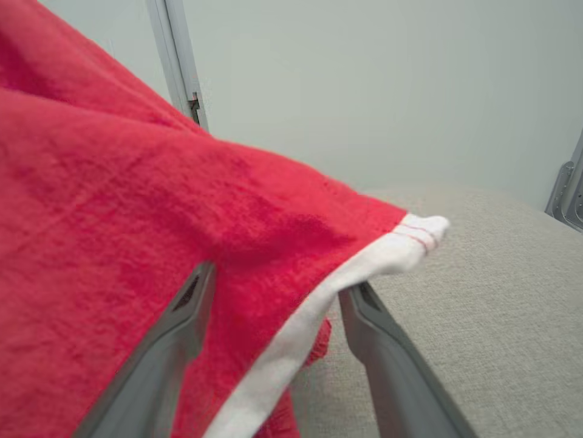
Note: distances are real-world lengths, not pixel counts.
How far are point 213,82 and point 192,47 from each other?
77mm

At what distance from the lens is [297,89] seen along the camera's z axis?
2.168 ft

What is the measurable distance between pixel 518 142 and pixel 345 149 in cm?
43.4

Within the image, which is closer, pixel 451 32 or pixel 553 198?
pixel 451 32

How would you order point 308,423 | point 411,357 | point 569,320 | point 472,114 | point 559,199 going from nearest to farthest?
1. point 411,357
2. point 308,423
3. point 569,320
4. point 472,114
5. point 559,199

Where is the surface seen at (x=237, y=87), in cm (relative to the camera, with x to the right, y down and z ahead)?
(-11.7, -28.4, 64.6)

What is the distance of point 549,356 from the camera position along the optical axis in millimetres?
196

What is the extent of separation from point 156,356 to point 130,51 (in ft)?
2.325

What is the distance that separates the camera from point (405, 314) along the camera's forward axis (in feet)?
0.761

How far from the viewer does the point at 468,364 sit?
0.195 meters

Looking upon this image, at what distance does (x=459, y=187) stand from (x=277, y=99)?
41.2cm

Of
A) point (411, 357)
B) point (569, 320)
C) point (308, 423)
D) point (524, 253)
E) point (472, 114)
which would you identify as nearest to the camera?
point (411, 357)

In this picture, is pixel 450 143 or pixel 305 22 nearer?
pixel 305 22

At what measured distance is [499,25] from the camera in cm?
63.8

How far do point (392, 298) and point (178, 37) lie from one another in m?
0.634

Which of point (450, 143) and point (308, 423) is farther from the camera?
point (450, 143)

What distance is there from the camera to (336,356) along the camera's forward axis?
0.203 metres

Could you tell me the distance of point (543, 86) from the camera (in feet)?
2.321

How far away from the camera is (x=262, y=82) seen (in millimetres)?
646

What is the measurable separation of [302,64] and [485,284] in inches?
21.79

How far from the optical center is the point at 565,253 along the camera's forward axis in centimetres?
29.4

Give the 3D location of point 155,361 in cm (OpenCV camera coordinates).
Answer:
(-3.1, 3.2, 6.6)

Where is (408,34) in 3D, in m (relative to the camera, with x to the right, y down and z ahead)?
(0.241, -0.381, 0.631)
